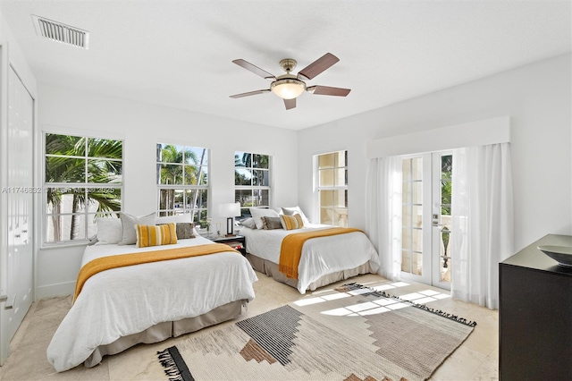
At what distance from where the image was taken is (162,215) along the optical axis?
171 inches

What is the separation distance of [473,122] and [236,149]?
367 cm

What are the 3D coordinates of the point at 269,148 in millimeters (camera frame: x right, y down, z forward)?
(-337, -848, 5547)

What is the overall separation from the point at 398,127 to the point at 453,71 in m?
1.15

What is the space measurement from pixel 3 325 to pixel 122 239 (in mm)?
1284

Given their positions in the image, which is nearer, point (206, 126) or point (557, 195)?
point (557, 195)

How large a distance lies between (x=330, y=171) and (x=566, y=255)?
4.06m

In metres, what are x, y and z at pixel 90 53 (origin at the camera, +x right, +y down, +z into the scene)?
(-1.93, -1.35, 2.68)

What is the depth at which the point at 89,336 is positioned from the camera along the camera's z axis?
2.00 m

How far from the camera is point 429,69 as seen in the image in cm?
300

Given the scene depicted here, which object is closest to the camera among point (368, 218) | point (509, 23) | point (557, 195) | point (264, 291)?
point (509, 23)

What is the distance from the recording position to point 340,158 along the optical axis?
5.18 m

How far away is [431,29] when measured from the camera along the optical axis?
88.7 inches

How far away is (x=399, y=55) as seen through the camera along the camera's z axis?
8.79 feet

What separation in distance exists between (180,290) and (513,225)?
11.5 ft

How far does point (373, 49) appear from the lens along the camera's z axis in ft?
8.44

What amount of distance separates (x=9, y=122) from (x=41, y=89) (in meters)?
1.58

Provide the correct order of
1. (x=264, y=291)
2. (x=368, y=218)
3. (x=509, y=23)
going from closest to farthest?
(x=509, y=23), (x=264, y=291), (x=368, y=218)

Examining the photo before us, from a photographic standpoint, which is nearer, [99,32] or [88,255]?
[99,32]

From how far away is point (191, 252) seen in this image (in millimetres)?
2729

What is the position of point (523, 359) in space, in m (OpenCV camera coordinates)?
(1.28, 0.92, 1.47)

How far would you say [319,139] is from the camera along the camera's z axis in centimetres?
546

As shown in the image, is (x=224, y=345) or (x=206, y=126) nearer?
(x=224, y=345)
